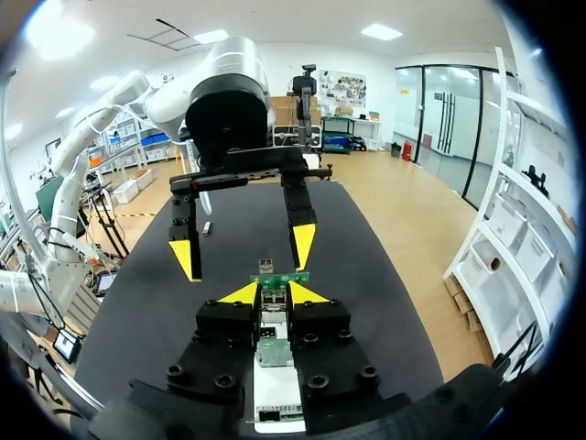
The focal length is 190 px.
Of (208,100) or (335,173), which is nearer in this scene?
(208,100)

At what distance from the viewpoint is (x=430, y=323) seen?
2.671ft

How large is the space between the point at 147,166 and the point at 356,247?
5.080 m

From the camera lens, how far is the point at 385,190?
2326mm

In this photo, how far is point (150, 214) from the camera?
6.634 ft

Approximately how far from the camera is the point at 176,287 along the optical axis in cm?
34.7

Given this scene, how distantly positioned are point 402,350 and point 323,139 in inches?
154.69

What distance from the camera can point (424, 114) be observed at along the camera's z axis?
115.15 inches

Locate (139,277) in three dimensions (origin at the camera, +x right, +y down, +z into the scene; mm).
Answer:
(-343, 152, 359)

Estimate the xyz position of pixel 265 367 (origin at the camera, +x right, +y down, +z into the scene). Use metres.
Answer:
(-0.021, 0.206, 0.201)

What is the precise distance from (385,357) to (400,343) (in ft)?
0.131

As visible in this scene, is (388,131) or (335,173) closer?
(335,173)

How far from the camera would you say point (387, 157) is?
3640 millimetres

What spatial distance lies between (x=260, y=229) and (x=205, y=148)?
36.5 centimetres

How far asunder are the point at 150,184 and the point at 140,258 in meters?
3.165

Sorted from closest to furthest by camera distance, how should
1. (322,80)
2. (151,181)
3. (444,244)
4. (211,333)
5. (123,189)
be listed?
1. (211,333)
2. (444,244)
3. (123,189)
4. (151,181)
5. (322,80)

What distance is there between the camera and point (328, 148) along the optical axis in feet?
11.993

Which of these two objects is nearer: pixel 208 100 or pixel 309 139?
pixel 208 100

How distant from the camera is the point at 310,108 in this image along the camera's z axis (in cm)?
321.8

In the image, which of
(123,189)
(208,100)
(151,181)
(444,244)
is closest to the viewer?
(208,100)

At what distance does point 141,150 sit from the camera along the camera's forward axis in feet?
11.715

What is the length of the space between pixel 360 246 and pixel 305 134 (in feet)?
7.511

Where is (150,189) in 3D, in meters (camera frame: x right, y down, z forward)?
(-2.164, -0.415, 2.665)
